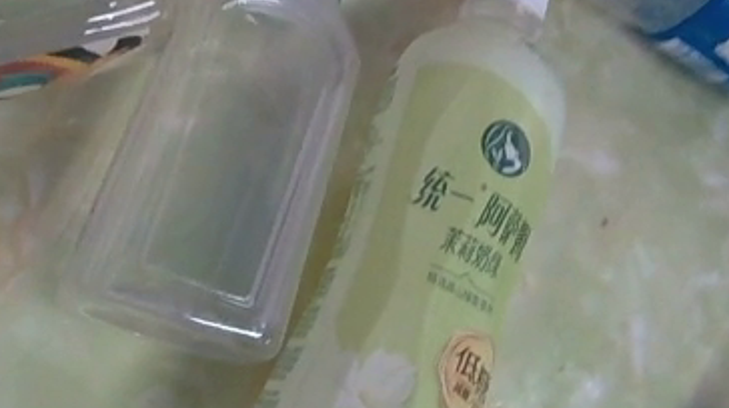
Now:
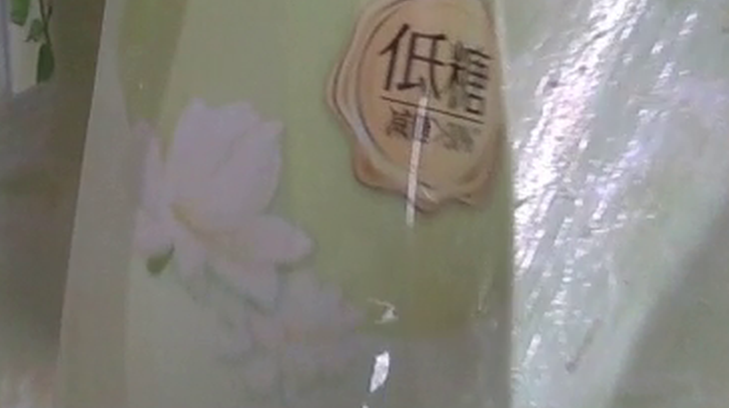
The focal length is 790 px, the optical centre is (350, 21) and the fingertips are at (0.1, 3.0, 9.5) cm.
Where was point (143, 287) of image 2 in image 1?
out of view
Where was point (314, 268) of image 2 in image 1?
out of view
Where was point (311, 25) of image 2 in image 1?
[435, 332]
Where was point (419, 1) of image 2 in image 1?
[474, 339]
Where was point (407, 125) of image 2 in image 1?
[460, 390]
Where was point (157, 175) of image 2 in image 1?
[354, 376]
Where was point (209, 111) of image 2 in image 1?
[385, 354]
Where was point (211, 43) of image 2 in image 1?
[392, 325]
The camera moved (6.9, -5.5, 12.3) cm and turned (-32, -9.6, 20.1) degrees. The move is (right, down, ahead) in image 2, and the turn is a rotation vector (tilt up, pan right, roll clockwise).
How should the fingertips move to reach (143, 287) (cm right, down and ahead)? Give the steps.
Same point in image 1: out of view, so can't triangulate
Depth by eye ~ 9.0 cm
Right of the camera = (x - centre x) * depth / focal length = (143 - 350) * 9.0 / 790 = -2.4 cm
Down from the camera = (y - centre y) * depth / focal length = (287 - 21) * 9.0 / 790 = 3.0 cm
Offset = (right, down, depth) - fingertips = (-2.4, 3.0, 9.0) - (0.1, 3.0, 9.5) = (-2.5, 0.0, -0.5) cm
Between the fingers? maybe
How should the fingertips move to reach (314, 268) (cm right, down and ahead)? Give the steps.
Same point in image 1: out of view, so can't triangulate
Depth by eye ~ 8.7 cm
Right of the camera = (x - centre x) * depth / focal length = (314 - 350) * 8.7 / 790 = -0.4 cm
Down from the camera = (y - centre y) * depth / focal length = (268 - 21) * 8.7 / 790 = 2.7 cm
Offset = (right, down, depth) - fingertips = (-0.4, 2.7, 8.7) - (0.1, 3.0, 9.5) = (-0.5, -0.3, -0.8) cm
Between the fingers? yes
